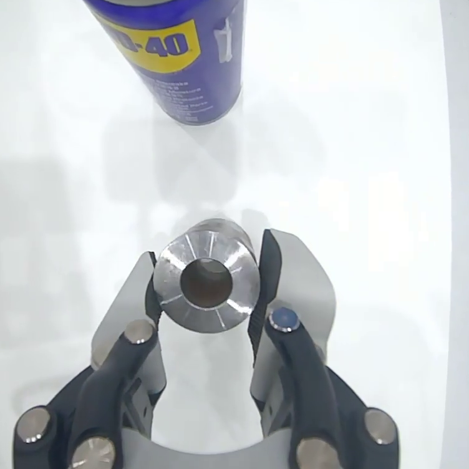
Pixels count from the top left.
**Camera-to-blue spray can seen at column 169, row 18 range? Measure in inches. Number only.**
2.6

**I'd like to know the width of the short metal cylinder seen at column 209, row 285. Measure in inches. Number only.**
1.4

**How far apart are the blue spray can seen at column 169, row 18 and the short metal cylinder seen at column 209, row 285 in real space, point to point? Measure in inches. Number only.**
3.0

